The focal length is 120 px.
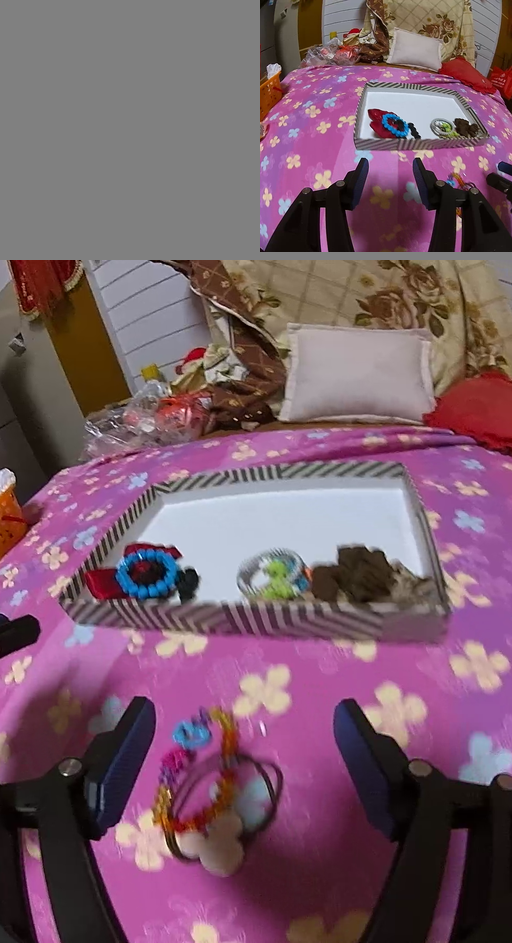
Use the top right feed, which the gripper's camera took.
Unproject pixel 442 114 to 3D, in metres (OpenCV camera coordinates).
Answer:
(0.165, -0.034, 0.319)

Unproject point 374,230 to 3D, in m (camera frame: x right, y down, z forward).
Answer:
(-0.019, 0.151, 0.124)

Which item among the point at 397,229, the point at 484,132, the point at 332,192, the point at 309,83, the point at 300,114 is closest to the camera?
the point at 332,192

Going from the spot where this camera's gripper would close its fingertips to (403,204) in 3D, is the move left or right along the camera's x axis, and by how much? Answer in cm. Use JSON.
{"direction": "right", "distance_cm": 2.0}

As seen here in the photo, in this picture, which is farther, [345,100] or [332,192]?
[345,100]

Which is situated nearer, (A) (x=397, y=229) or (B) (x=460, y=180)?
(A) (x=397, y=229)

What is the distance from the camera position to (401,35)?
74.3 cm

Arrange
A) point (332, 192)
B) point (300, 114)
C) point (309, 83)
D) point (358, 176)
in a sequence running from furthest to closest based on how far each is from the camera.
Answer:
1. point (309, 83)
2. point (300, 114)
3. point (358, 176)
4. point (332, 192)

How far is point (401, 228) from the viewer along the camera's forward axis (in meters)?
0.13

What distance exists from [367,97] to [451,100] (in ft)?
0.99

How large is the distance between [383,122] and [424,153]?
0.10 m

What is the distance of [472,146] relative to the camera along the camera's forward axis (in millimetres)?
241

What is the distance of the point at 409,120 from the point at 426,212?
0.21 metres

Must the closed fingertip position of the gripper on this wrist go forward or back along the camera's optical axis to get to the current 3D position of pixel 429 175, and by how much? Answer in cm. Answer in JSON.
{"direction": "back", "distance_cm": 4.3}

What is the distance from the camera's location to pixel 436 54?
0.74 m

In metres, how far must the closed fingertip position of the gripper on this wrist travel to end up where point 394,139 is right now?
0.07

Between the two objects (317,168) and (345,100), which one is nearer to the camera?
(317,168)

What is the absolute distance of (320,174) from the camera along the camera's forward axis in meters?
0.18

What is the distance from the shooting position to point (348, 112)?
30.6cm

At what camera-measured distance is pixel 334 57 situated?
0.70 metres

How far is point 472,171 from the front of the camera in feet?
0.63

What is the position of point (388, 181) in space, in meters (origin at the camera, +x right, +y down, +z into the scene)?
(0.003, 0.093, 0.183)

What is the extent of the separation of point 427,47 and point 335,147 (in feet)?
3.03

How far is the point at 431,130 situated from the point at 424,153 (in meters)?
0.07

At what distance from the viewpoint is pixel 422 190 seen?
79mm

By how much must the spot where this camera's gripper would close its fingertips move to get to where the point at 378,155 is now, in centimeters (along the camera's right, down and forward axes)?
(-1.9, 1.7, 9.0)

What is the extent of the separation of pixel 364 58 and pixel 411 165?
797 mm
